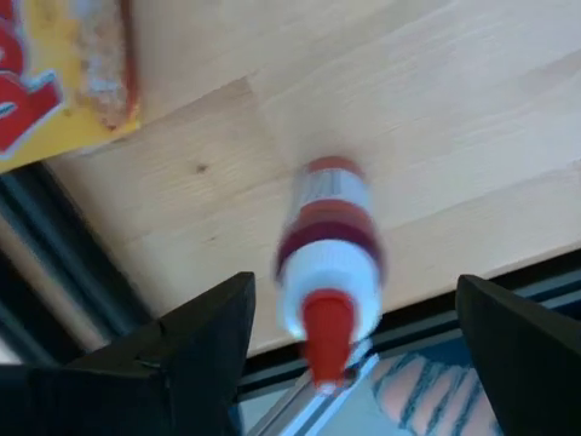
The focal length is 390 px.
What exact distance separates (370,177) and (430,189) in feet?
0.10

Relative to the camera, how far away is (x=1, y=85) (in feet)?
0.36

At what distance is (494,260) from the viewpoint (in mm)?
198

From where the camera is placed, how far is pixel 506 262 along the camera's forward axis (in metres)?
0.20

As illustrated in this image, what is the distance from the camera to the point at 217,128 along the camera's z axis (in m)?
0.18

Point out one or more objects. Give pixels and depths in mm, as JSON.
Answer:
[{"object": "small bottle", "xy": [327, 247], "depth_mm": 99}, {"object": "yellow carton", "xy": [11, 73], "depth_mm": 111}]

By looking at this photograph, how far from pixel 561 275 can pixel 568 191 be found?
4.5 cm

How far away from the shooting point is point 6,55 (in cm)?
10.9

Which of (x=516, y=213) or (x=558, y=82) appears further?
(x=516, y=213)

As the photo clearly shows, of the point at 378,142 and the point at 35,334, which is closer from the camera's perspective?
the point at 378,142

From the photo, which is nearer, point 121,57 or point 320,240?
point 320,240

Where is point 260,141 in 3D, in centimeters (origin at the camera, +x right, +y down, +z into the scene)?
(-1.3, -3.5, 18.2)

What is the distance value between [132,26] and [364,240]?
0.447 ft

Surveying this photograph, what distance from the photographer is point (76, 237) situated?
201 mm

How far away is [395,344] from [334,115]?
0.437ft

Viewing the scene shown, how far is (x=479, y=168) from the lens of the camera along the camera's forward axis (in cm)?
17.8

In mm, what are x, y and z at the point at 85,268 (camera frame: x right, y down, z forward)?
(-102, 25, 202)

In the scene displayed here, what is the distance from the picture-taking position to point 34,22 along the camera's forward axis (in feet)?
0.38
